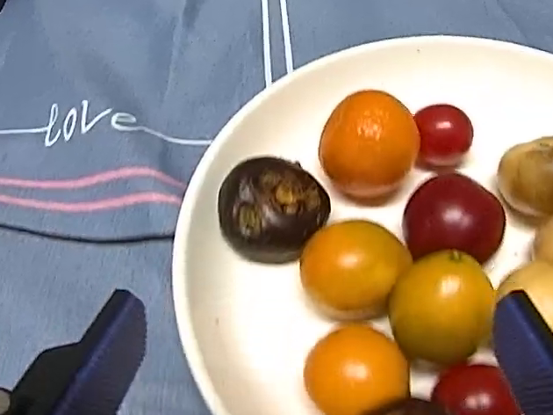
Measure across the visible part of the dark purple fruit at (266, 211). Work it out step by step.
True size ≈ 4.3 cm
Edges: (235, 250), (301, 168)
Size in pixels = √((301 - 235)² + (250 - 168)²) = 105 px
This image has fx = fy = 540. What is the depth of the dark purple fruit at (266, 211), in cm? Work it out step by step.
Depth = focal length × true size / size in pixels = 540 × 4.3 / 105 = 22.1 cm
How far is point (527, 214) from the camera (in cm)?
22.3
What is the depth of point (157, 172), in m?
0.248
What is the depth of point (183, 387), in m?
0.188
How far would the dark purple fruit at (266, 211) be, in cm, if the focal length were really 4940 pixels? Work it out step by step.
Depth = focal length × true size / size in pixels = 4940 × 4.3 / 105 = 202.3 cm
